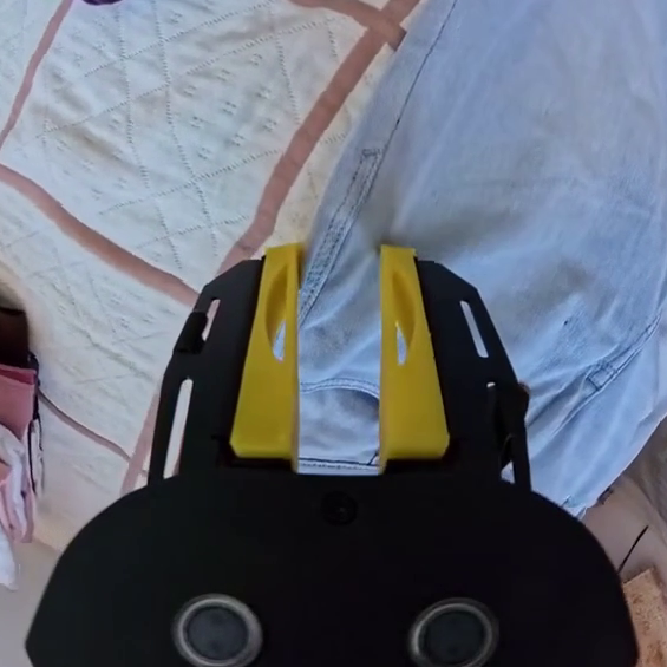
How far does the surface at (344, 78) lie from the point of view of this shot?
12.5 cm

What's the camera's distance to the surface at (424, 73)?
12.1 cm

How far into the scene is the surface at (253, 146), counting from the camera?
14.1 cm

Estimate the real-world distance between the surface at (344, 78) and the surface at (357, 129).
2.7 cm

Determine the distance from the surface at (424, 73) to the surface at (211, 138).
11.1 cm

